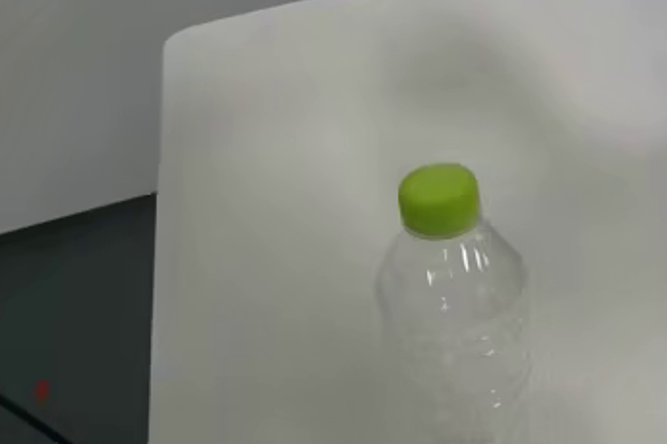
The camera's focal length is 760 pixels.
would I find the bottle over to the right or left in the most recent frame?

right

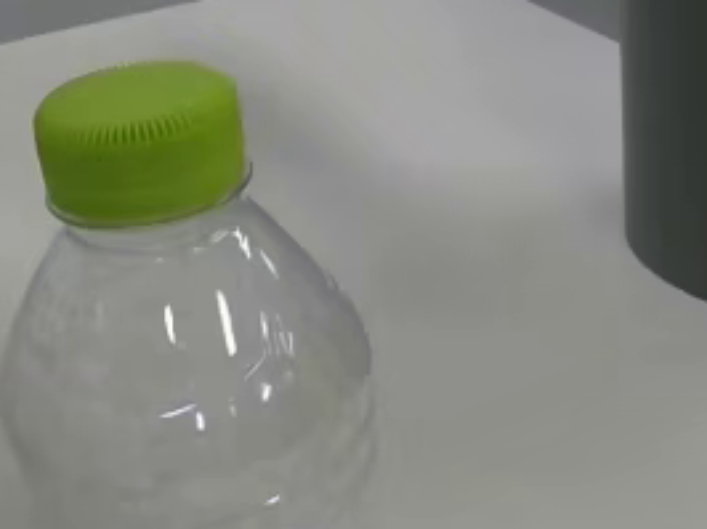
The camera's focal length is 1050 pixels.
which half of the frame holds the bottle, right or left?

left

